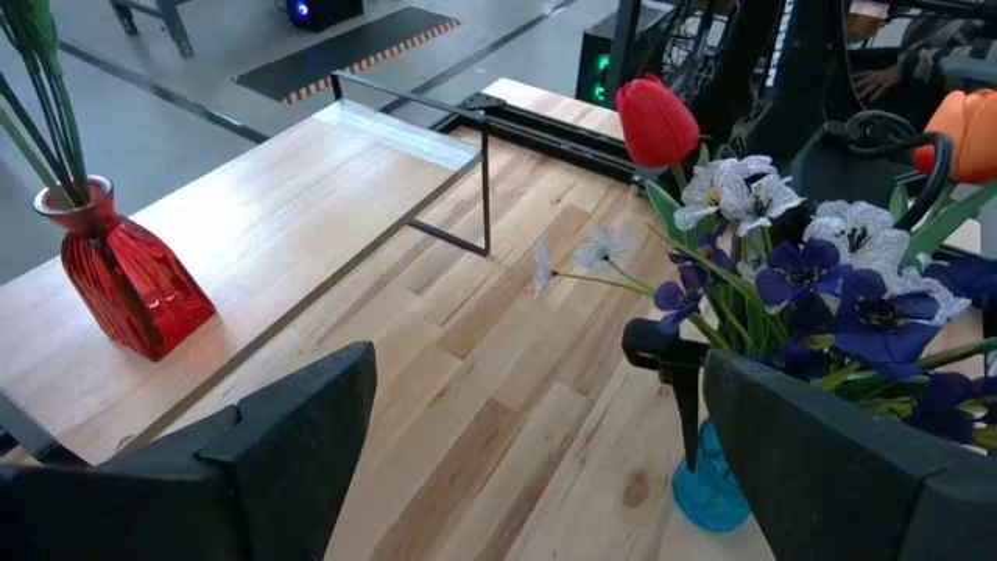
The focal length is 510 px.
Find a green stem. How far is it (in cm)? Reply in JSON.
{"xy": [580, 278], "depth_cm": 58.5}
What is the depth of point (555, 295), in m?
0.576
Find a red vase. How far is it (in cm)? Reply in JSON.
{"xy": [147, 301], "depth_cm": 31.2}
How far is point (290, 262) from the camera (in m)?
0.392
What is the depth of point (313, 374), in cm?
8.6
